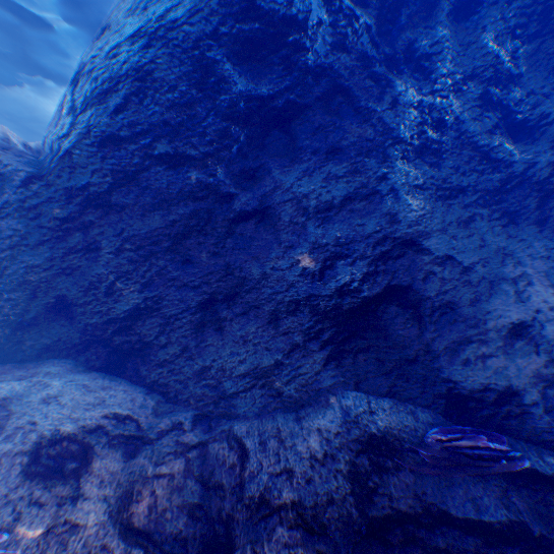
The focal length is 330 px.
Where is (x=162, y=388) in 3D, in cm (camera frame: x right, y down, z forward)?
(-142, 138, 390)

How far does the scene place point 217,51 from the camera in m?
3.95

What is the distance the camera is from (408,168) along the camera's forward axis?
175 inches

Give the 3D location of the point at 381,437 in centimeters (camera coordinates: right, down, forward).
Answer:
(103, 159, 322)

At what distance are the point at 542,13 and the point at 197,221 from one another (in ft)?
19.0

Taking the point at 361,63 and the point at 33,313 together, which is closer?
the point at 33,313

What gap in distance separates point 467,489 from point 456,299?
196 centimetres

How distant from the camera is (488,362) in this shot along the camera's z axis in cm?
363

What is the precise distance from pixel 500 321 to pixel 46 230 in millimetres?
5330

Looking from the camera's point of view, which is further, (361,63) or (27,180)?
(361,63)

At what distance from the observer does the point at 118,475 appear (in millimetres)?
2928

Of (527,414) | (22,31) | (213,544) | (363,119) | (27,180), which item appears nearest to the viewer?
(213,544)

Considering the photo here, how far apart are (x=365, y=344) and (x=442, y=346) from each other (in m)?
0.90

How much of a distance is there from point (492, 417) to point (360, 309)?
1720mm

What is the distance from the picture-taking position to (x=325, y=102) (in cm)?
435

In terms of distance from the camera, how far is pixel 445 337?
3832mm

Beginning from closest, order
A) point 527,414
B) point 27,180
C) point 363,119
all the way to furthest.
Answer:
point 527,414
point 27,180
point 363,119

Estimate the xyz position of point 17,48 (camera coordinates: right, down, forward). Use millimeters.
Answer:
(-6721, -5904, 8293)

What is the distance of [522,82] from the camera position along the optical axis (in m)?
5.10

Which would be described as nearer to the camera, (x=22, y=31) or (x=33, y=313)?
(x=33, y=313)

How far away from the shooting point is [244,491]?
9.43ft

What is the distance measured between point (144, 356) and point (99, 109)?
9.91 feet

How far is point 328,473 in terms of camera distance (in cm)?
287
